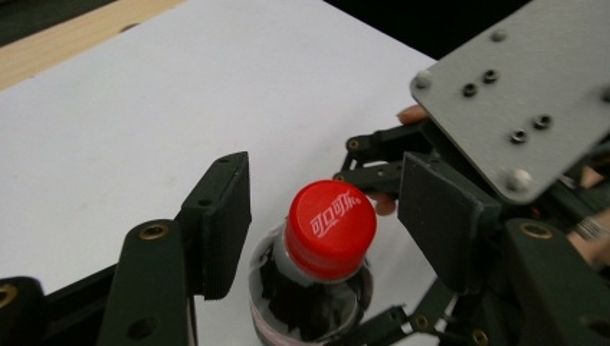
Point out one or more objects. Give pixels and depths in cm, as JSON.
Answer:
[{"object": "red cap", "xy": [331, 225], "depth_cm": 10.8}]

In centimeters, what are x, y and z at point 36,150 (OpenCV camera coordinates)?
(-25.9, -2.1, 29.9)

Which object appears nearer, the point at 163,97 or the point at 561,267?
the point at 561,267

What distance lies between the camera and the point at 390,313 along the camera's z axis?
0.144 m

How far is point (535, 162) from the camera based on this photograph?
0.304ft

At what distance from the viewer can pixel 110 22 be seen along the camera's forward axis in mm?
425

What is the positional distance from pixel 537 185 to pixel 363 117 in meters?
0.307

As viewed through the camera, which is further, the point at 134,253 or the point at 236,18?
the point at 236,18

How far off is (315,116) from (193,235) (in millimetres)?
316

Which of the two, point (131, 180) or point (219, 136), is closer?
point (131, 180)

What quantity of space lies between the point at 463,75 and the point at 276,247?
0.316 feet

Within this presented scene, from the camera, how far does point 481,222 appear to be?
0.073m

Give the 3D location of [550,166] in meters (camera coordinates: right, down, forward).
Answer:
(0.073, -0.002, 0.091)

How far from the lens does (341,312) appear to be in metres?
0.135

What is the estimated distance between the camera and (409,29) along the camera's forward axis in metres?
0.592

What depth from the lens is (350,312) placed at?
13.7 cm

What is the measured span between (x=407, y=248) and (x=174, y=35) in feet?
1.293

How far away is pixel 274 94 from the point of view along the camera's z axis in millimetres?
386
